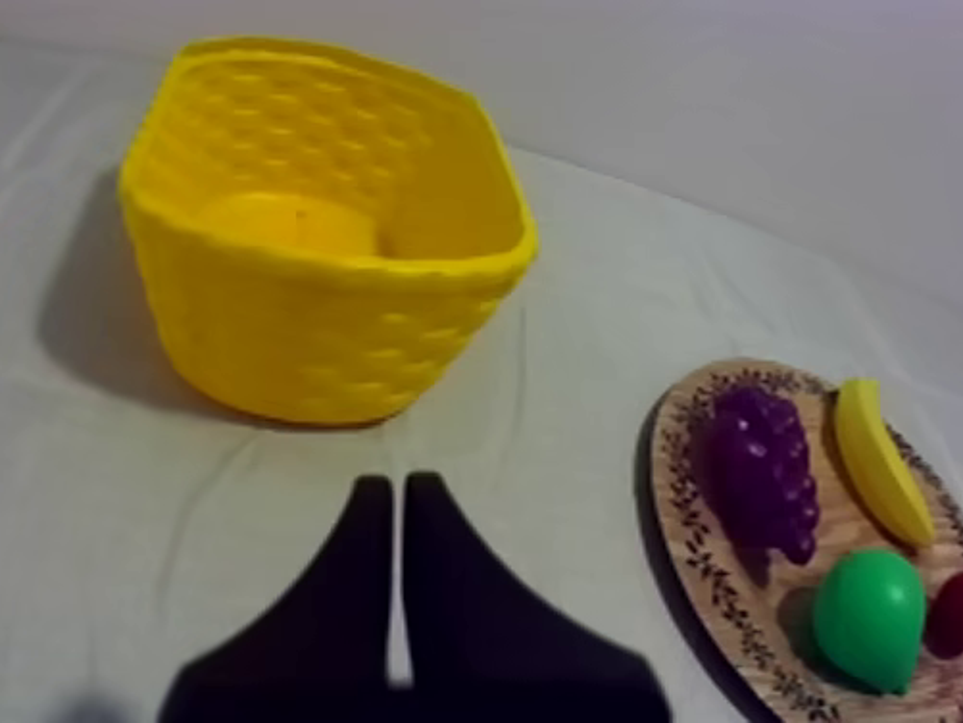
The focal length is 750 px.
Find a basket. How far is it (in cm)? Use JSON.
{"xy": [327, 220], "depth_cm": 50.3}
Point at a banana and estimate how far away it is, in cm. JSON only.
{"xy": [875, 462], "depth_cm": 43.8}
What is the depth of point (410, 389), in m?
0.379
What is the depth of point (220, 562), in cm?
30.9
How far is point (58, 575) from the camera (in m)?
0.281
